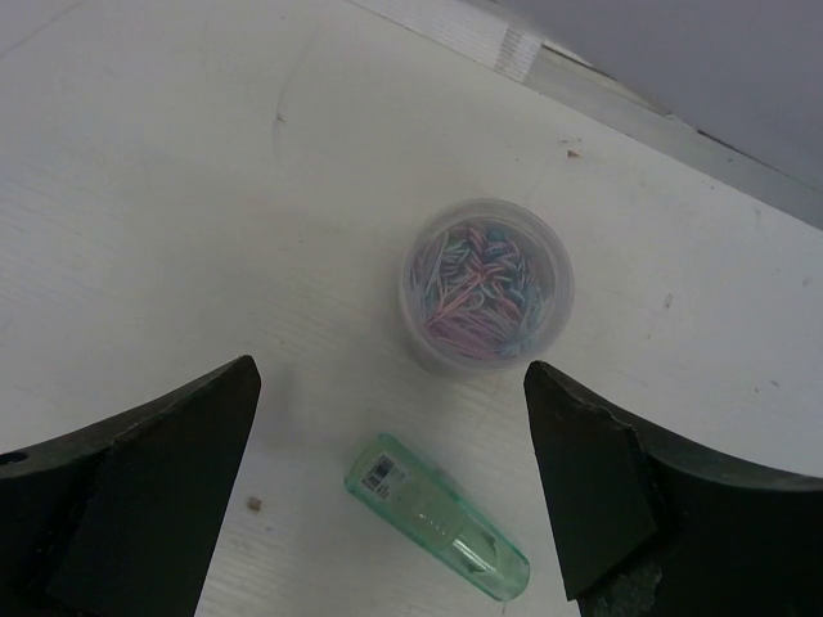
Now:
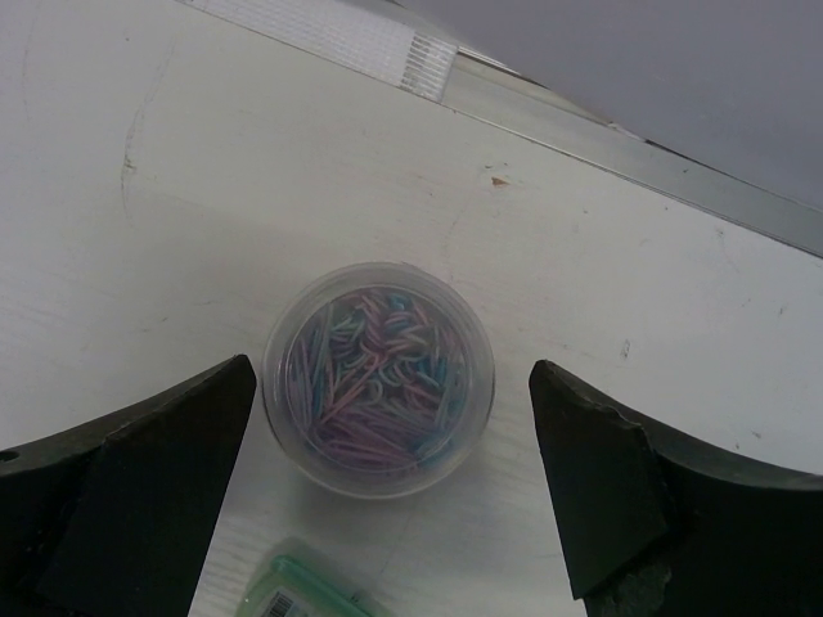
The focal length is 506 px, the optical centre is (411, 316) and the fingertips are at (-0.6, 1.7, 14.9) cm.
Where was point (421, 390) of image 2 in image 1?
[511, 302]
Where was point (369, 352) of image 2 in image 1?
[472, 272]
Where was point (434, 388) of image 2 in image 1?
[520, 304]
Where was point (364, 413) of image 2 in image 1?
[465, 317]
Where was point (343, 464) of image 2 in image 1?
[448, 354]
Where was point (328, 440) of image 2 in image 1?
[436, 336]
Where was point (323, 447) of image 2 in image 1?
[432, 340]
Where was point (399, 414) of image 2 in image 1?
[493, 319]
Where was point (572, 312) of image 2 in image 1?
[626, 267]
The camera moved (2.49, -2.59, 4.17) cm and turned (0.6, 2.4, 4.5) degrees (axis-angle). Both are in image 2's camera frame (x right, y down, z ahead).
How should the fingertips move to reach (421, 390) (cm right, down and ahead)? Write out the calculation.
Same point in image 1: (511, 302)
Lens distortion: small
With the camera's turn undone = (511, 302) rotated by (-0.6, -2.4, -4.5) degrees = (488, 300)
Parallax in y = 300 - 390 = -90 px
Pixels from centre = 300 - 316 = -16 px
Depth = (focal length * move down - pixels from centre * move ahead) / parallax = (506 * (-2.59) - (-16) * 4.17) / (-90) = (-1310.54 - (-66.72)) / (-90) = -1243.82 / (-90) = 13.8 cm
Right of the camera = (x - centre x) * depth / focal length = (421 - 411) * 13.8 / 506 = 0.3 cm
Down from the camera = (y - centre y) * depth / focal length = (390 - 316) * 13.8 / 506 = 2.0 cm
From the fingertips = (right, down, depth) - fingertips = (0.3, 2.0, 13.8) - (-0.6, 1.7, 14.9) = (0.9, 0.3, -1.1) cm
Between the fingers? yes
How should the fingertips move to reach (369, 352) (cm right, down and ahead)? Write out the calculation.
Same point in image 1: (472, 272)
Lens distortion: small
With the camera's turn undone = (472, 272) rotated by (-0.6, -2.4, -4.5) degrees = (447, 274)
Parallax in x = 447 - 369 = 78 px
Pixels from centre = 447 - 411 = 36 px
Depth = (focal length * move right - pixels from centre * move ahead) / parallax = (506 * 2.49 - 36 * 4.17) / 78 = (1259.94 - 150.12) / 78 = 1109.82 / 78 = 14.2 cm
Right of the camera = (x - centre x) * depth / focal length = (369 - 411) * 14.2 / 506 = -1.2 cm
Down from the camera = (y - centre y) * depth / focal length = (352 - 316) * 14.2 / 506 = 1.0 cm
From the fingertips = (right, down, depth) - fingertips = (-1.2, 1.0, 14.2) - (-0.6, 1.7, 14.9) = (-0.6, -0.7, -0.7) cm
Between the fingers? yes
